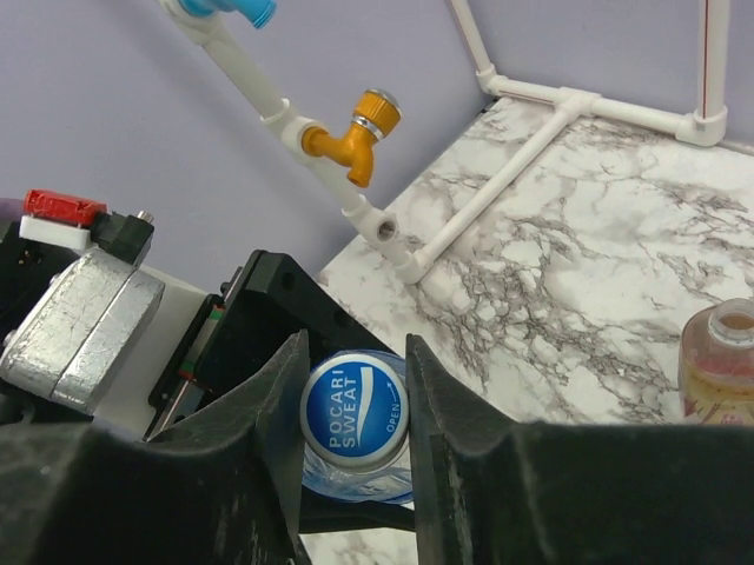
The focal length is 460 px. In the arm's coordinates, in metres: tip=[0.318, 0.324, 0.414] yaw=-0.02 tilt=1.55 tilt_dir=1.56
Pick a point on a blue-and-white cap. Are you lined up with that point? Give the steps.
Blue-and-white cap: at (355, 400)
Where the gripper would land if it went straight down: (571, 542)
Gap right in the picture ≈ 0.005 m (as if seen from straight overhead; perspective puts the point's pixel left of the landing spot)
Gap up in the picture ≈ -0.025 m (as if seen from straight overhead; perspective puts the point's pixel above the landing spot)
Picture right, in the arm's axes = (cos(yaw), sin(yaw)) = (cos(-0.02), sin(-0.02)) = (1.000, -0.020)
Picture up, in the arm's axes = (-sin(yaw), cos(yaw)) = (0.020, 1.000)
Move = gap right × picture right + gap up × picture up = 0.005 × (1.000, -0.020) + (-0.025) × (0.020, 1.000) = (0.005, -0.025) m
Target = tip + move = (0.318, 0.324) + (0.005, -0.025) = (0.323, 0.299) m
Length of the move = √(0.005² + (-0.025)²) = 0.025 m
Lined up (within 0.02 m)? 0.025 ≥ 0.02, so no
